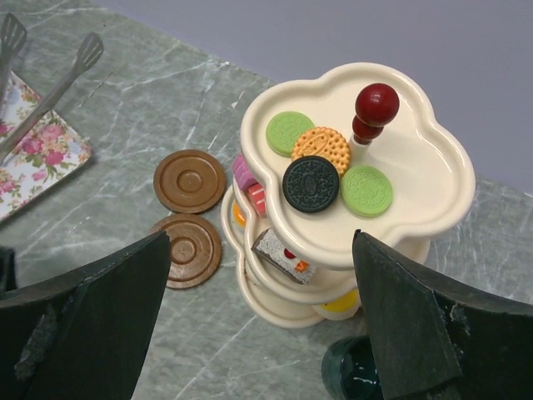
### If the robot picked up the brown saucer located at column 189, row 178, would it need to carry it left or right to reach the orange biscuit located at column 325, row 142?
right

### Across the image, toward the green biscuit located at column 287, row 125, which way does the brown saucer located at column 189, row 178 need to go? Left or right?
right

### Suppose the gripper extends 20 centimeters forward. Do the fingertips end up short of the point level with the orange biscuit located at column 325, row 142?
no

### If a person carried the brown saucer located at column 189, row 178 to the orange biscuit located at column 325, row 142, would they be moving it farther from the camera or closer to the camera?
closer

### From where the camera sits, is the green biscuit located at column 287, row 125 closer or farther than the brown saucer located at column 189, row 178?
closer

